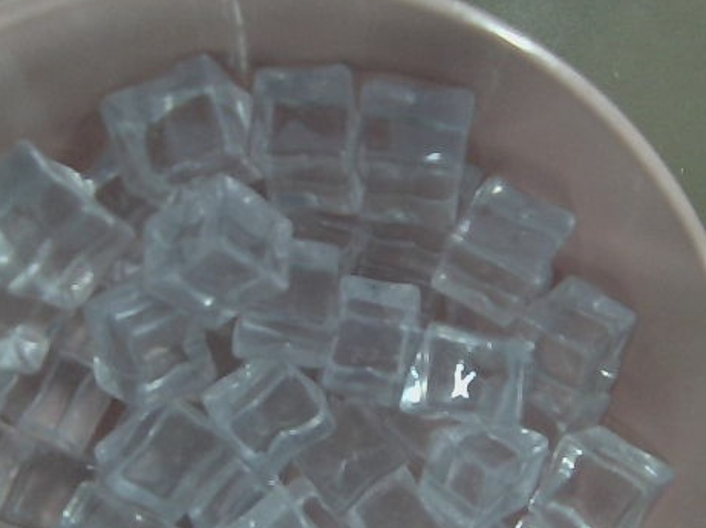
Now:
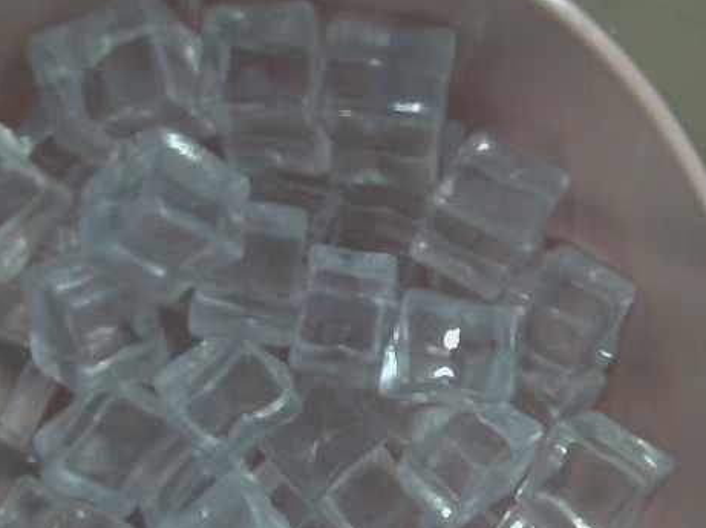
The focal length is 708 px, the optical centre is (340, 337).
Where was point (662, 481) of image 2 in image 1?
[662, 489]
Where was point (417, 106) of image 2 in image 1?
[440, 156]
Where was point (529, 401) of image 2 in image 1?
[538, 417]
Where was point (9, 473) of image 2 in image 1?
[71, 480]
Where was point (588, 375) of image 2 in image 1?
[593, 394]
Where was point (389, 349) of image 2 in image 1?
[412, 371]
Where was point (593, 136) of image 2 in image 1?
[596, 182]
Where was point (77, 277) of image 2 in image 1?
[136, 306]
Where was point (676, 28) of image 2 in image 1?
[675, 72]
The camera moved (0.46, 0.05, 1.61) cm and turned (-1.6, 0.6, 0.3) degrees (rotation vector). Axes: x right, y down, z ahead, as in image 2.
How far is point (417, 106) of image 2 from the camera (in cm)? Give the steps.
In image 1: (440, 156)
Lens distortion: small
With the camera's turn undone = (440, 156) rotated by (1.6, -0.6, -0.3) degrees = (432, 135)
Shift in y = 135 − 106 = 29 px
Pixels from centre = 135 − 337 = -202 px
Depth = (focal length × move down − pixels from centre × move ahead) / shift = (708 × 0.05 − (-202) × 1.61) / 29 = (35.4 − (-325.22)) / 29 = 360.62 / 29 = 12.4 cm
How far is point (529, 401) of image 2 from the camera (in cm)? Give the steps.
In image 1: (538, 417)
Lens distortion: small
With the camera's turn undone = (538, 417) rotated by (1.6, -0.6, -0.3) degrees = (530, 396)
Shift in y = 396 − 401 = -5 px, too small to triangulate
Estimated depth ≈ 15.6 cm
